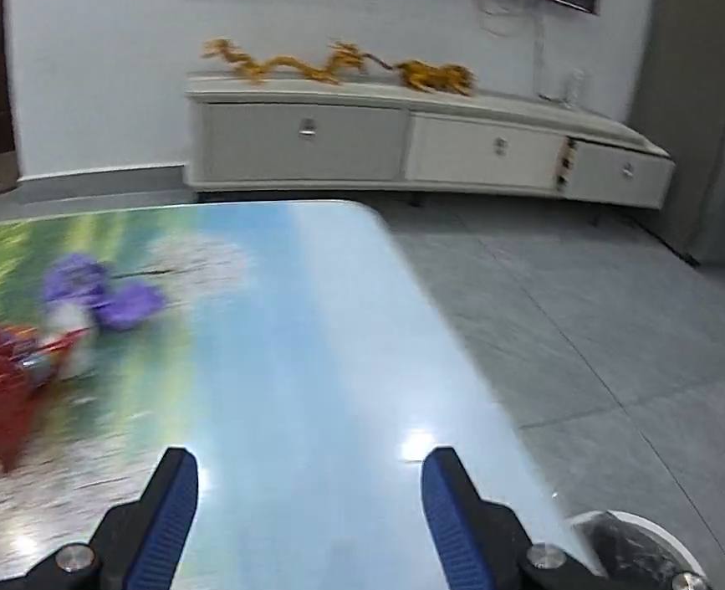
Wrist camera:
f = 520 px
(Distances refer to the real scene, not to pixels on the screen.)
pixel 692,161 ↔ pixel 332,290 distance: 1946 mm.
estimated 3D distance, pixel 299,269 to pixel 109,158: 1392 mm.
viewer distance to pixel 299,269: 426 mm.
which farther pixel 692,161 or pixel 86,301: Pixel 692,161.
sensor-to-pixel 325,573 distance: 211 mm.
pixel 109,158 depth (from camera): 1502 mm.
depth reading for pixel 332,290: 405 mm.
